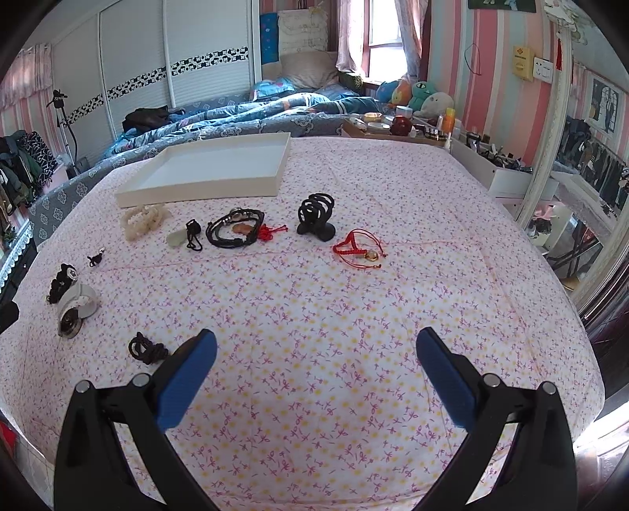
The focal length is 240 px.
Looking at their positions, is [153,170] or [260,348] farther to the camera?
[153,170]

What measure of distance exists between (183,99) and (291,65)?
1.27m

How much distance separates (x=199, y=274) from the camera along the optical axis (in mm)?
247

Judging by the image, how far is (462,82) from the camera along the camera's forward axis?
0.75 metres

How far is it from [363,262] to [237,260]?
0.461 ft

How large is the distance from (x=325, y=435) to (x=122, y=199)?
488 mm

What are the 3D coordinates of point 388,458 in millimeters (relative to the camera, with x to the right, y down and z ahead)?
(53, 144, 123)

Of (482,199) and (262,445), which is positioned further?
(482,199)

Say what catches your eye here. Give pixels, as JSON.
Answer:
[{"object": "red cord bracelet", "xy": [360, 245]}, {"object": "mirror", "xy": [581, 188]}]

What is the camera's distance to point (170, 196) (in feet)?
1.14

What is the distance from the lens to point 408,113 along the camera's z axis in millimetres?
739

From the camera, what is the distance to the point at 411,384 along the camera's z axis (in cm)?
16.5

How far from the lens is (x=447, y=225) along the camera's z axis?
0.32 meters

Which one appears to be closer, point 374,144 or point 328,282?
point 328,282

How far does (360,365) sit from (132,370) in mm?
209

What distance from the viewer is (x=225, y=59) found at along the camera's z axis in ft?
5.97

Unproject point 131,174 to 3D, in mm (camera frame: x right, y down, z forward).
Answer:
(-491, -224, 480)

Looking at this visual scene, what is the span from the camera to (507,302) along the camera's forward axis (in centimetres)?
21.6
